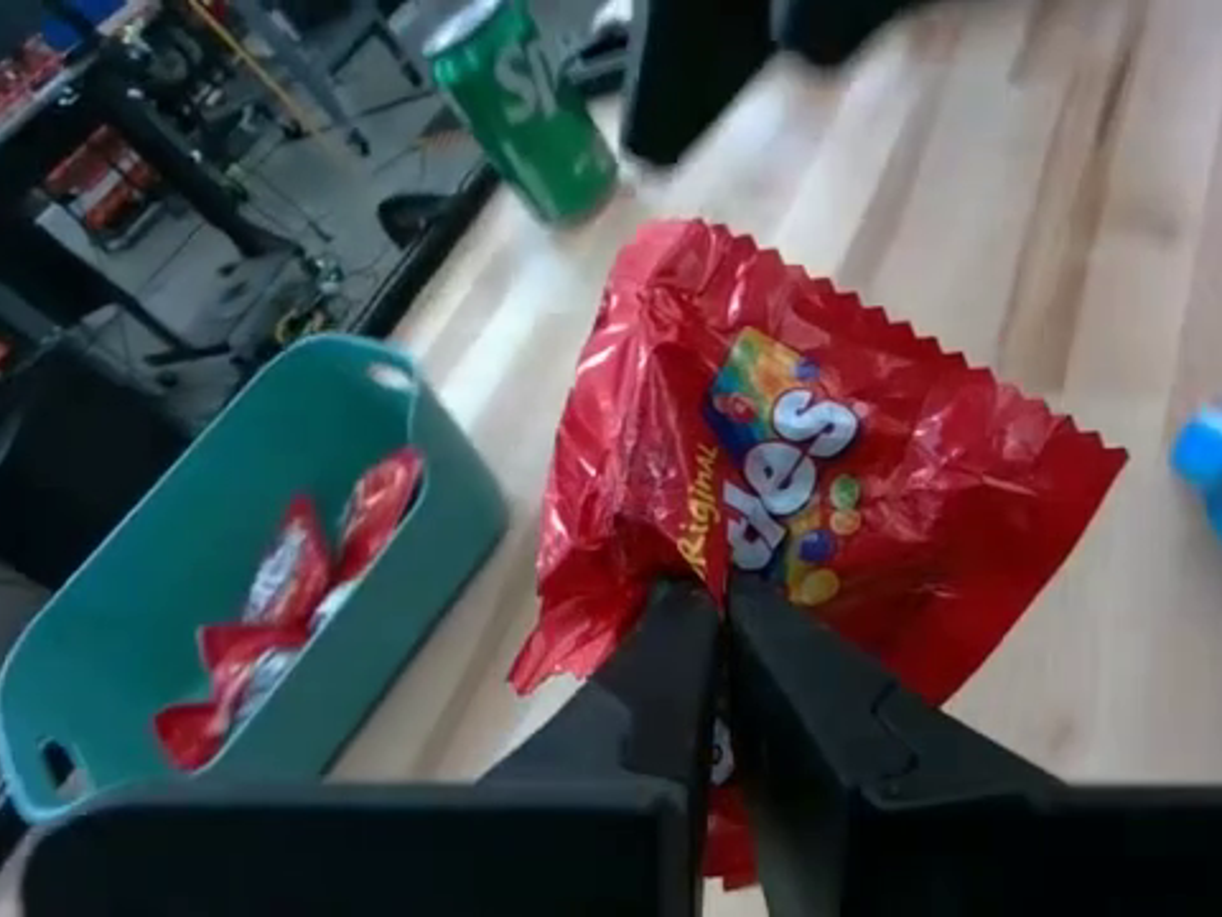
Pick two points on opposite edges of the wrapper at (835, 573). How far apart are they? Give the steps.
Actual size ≈ 6.6 cm
Edge pixels: (562, 425), (987, 655)
Size in pixels = √((987 - 562)² + (655 - 425)²) = 483 px
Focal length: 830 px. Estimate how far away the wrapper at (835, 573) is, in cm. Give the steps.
Distance = focal length × actual size / size in pixels = 830 × 6.6 / 483 = 11.3 cm
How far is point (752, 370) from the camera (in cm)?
11.4
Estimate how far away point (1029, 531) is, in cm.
10.7
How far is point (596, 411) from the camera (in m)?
0.116
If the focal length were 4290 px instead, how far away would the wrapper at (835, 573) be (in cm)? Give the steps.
Distance = focal length × actual size / size in pixels = 4290 × 6.6 / 483 = 58.6 cm
